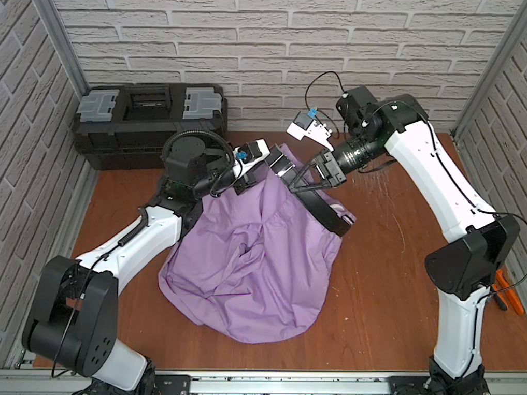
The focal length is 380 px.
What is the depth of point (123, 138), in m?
1.013
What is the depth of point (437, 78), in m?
1.123
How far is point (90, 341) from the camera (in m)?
0.435
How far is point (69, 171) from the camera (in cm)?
109.5
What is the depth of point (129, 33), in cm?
101.4
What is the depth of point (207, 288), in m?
0.869
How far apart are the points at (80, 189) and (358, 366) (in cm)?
90.4
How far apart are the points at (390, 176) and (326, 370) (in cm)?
57.6
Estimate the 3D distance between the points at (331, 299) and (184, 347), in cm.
35.3
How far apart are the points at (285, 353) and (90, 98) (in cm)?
84.2
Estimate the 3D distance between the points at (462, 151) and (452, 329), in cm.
79.8
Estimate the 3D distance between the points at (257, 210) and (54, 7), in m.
0.718
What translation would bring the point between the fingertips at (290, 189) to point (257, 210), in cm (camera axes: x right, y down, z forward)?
-6.3, 5.7, 13.6
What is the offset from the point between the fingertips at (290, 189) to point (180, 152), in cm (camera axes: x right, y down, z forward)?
-19.3, -6.7, -6.9
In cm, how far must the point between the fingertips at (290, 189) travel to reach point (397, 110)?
23.8
